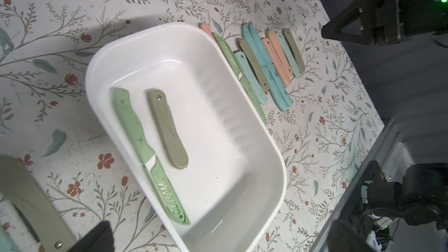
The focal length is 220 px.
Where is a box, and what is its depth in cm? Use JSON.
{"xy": [229, 148], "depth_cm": 32.8}
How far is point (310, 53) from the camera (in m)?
0.53
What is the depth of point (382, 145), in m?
0.58
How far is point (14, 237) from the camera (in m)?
0.19
